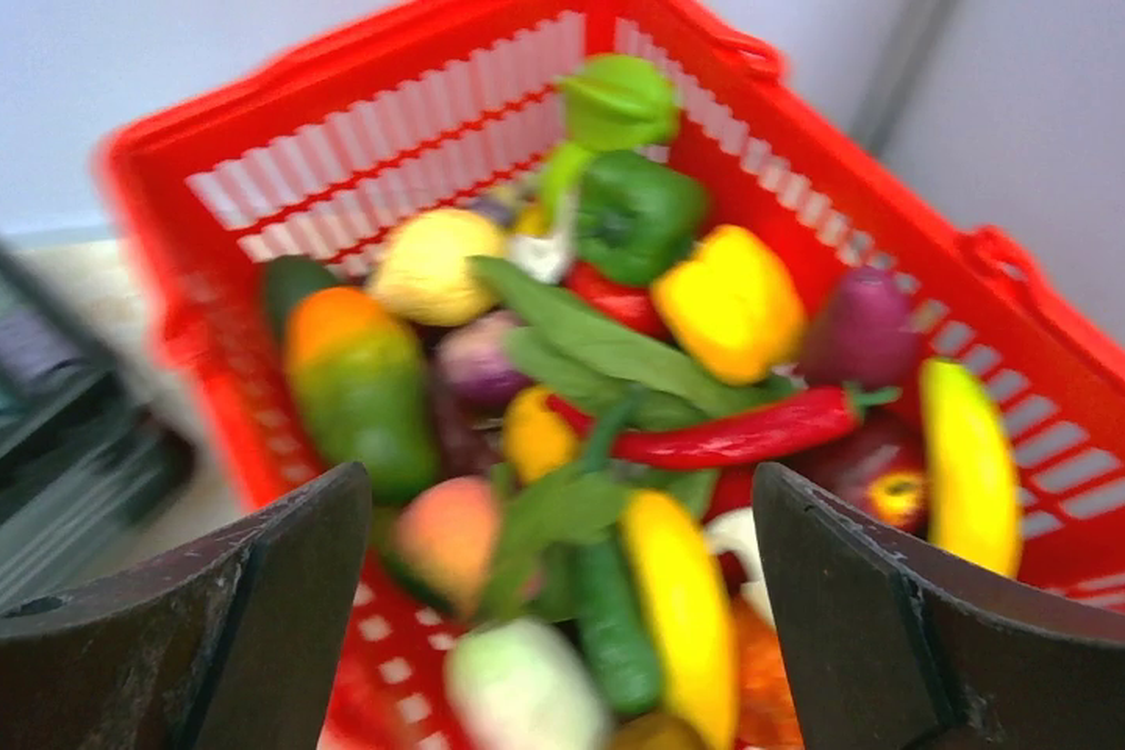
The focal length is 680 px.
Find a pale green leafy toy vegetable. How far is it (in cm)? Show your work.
Position in the image: (521, 691)
Edges: (446, 683), (592, 683)
Size in the image = 592 − 446 = 146 px
Physical size ≈ 6.1 cm
Distance = focal length × physical size ÷ size in the image = 680 × 6.1 ÷ 146 = 28.4 cm
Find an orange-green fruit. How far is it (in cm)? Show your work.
Position in the image: (355, 366)
Edges: (302, 418), (425, 374)
Size in the image = √((425 − 302)² + (418 − 374)²) = 131 px
Physical size ≈ 6.3 cm
Distance = focal length × physical size ÷ size in the image = 680 × 6.3 ÷ 131 = 32.7 cm
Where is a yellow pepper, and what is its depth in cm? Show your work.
Position in the image: (727, 300)
Edges: (690, 257), (783, 362)
Size in the image = √((783 − 690)² + (362 − 257)²) = 140 px
Physical size ≈ 7.8 cm
Distance = focal length × physical size ÷ size in the image = 680 × 7.8 ÷ 140 = 37.9 cm
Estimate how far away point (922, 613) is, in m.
0.078
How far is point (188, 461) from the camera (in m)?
0.347
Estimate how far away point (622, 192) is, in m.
0.371
